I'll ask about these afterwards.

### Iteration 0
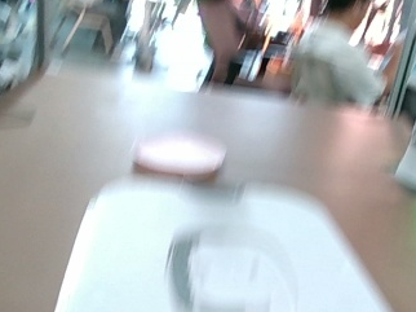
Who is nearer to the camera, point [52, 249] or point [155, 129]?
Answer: Point [52, 249]

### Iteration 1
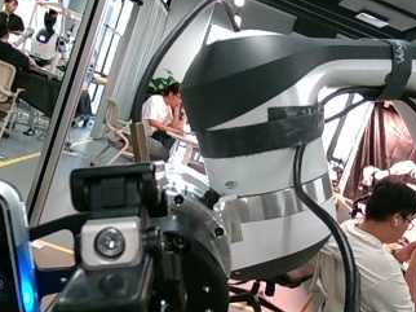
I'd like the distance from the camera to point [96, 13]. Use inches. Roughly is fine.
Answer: 50 inches
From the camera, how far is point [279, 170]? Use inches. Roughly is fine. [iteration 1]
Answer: 13 inches
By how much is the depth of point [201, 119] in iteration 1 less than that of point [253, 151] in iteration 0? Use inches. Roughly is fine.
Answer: 33 inches
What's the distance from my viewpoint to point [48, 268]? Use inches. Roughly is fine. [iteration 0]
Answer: 25 inches
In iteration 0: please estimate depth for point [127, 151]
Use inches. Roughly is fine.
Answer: 42 inches
